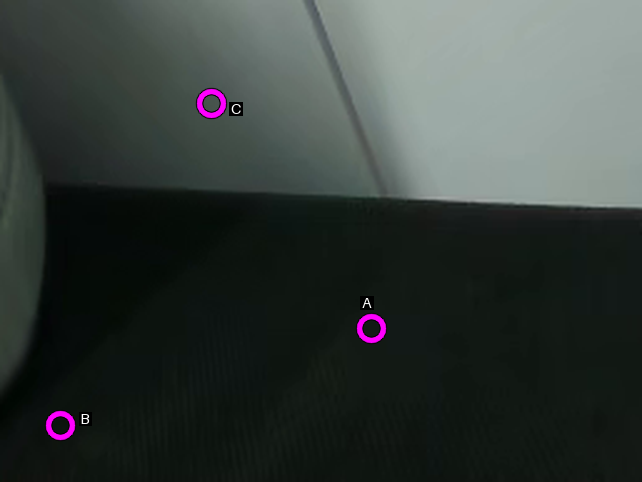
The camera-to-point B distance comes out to 475 millimetres.
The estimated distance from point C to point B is 142 millimetres.
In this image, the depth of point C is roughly 562 millimetres.
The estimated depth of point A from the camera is 473 millimetres.
